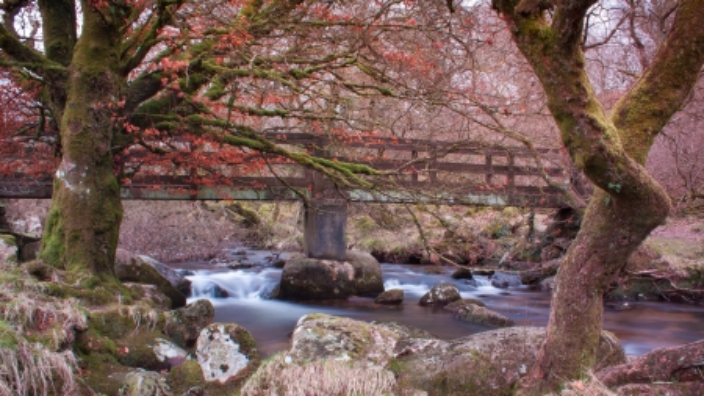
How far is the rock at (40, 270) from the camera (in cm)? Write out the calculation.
Edges: (22, 263), (52, 280)
Actual size ≈ 38.0 cm
Size in pixels = sqrt((52 - 22)^2 + (280 - 263)^2) = 34 px
Focal length ≈ 550 px
Depth = focal length * actual size / size in pixels = 550 * 38.0 / 34 = 614.7 cm
